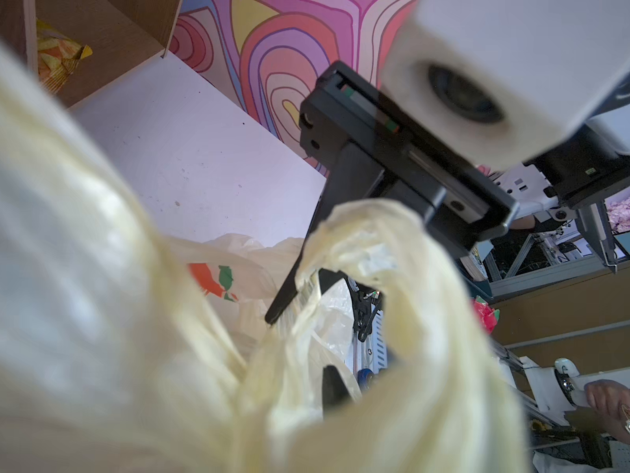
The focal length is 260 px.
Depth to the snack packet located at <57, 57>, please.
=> Around 31.0 cm
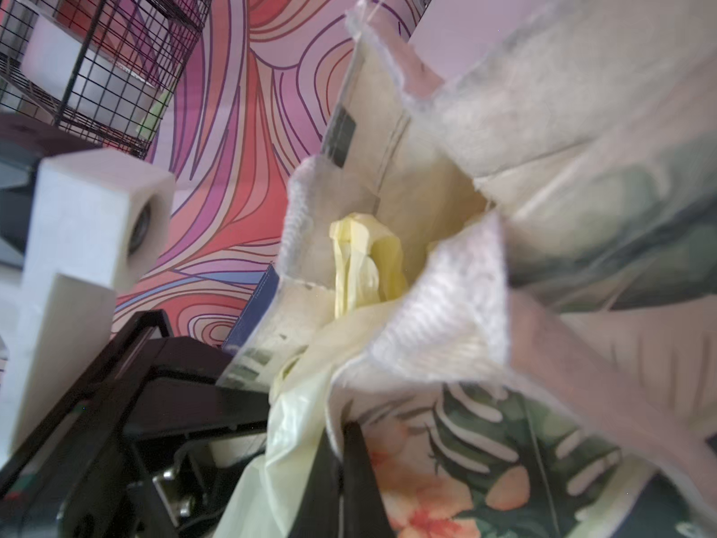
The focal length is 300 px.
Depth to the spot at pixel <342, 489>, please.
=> Around 7.0 cm
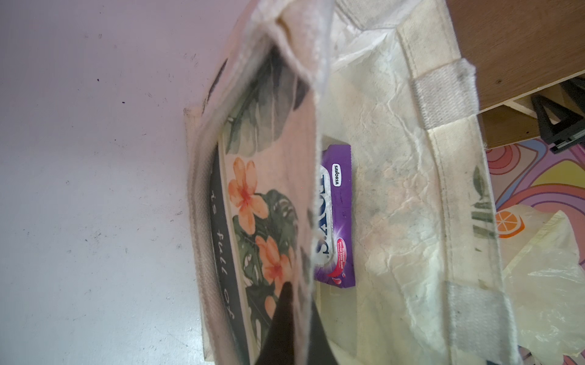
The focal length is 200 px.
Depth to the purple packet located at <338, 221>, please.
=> Around 20.3 cm
